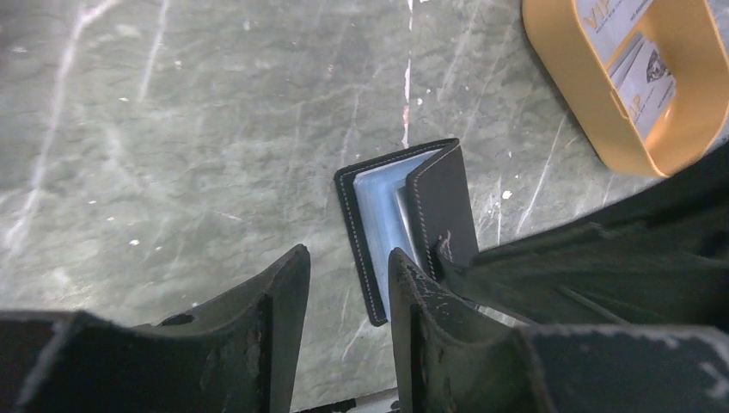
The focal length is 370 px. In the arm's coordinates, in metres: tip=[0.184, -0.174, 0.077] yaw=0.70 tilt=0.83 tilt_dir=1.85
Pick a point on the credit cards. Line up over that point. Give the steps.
Credit cards: pixel (641, 64)
Spot straight below the gripper: (302, 222)
Gap right in the image: about 0.261 m
Gap up in the image: about 0.110 m
Image right, in the arm's axes = (cos(yaw), sin(yaw)) = (cos(0.70), sin(0.70)) = (0.765, 0.644)
Image up, in the arm's axes = (-sin(yaw), cos(yaw)) = (-0.644, 0.765)
Move = gap right * image right + gap up * image up = 0.261 * (0.765, 0.644) + 0.110 * (-0.644, 0.765) = (0.129, 0.252) m
Goal = tip + move = (0.184, -0.174) + (0.129, 0.252) = (0.313, 0.078) m
Distance to move = sqrt(0.129^2 + 0.252^2) = 0.283 m
Already lined up (within 0.02 m)? 0.283 >= 0.02, so no
